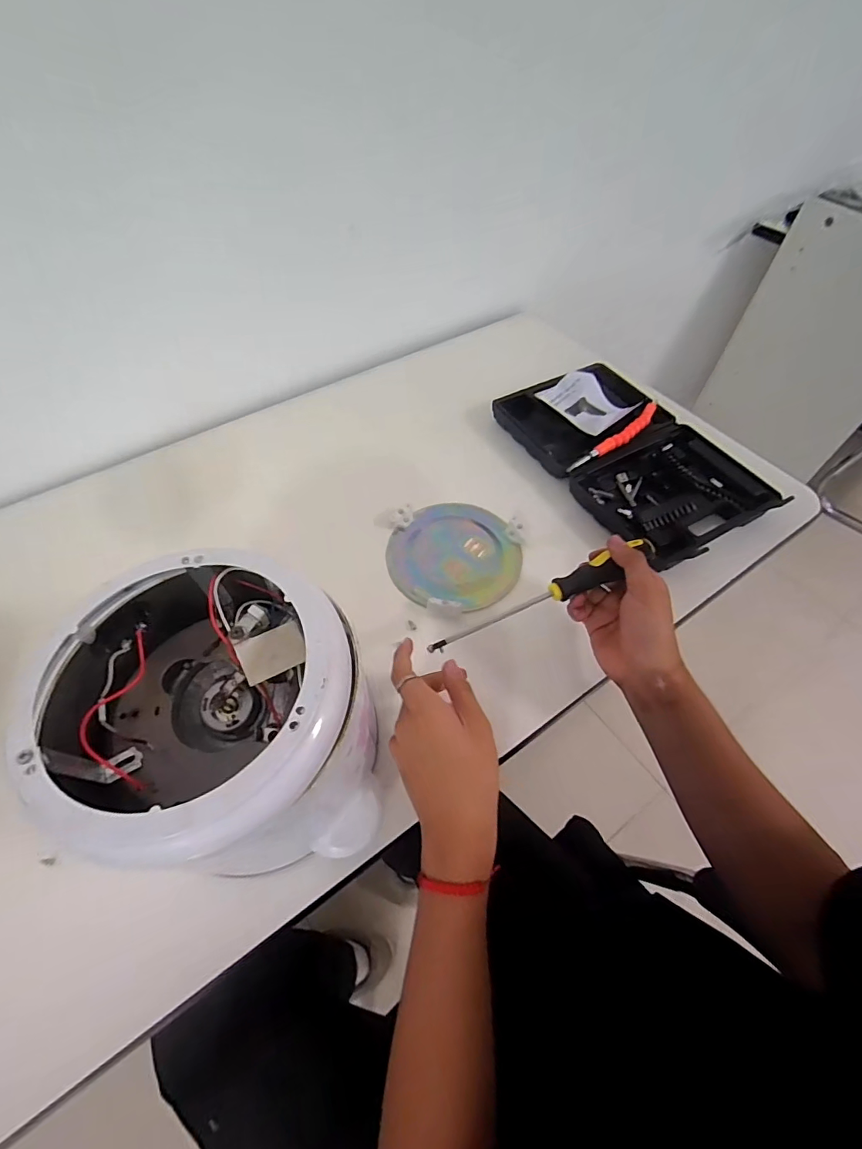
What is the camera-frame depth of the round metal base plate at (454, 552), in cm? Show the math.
Edges: (385, 558), (523, 558)
True size across the line of sight: about 16.7 cm
Apparent size = 523 - 385 = 138 px
Focal length: about 470 px
Distance from the camera = focal length * true size / apparent size = 470 * 16.7 / 138 = 56.9 cm
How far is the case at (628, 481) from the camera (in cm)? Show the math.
Edges: (493, 402), (787, 500)
True size across the line of sight: about 41.0 cm
Apparent size = sqrt((787 - 493)^2 + (500 - 402)^2) = 310 px
Distance from the camera = focal length * true size / apparent size = 470 * 41.0 / 310 = 62.2 cm
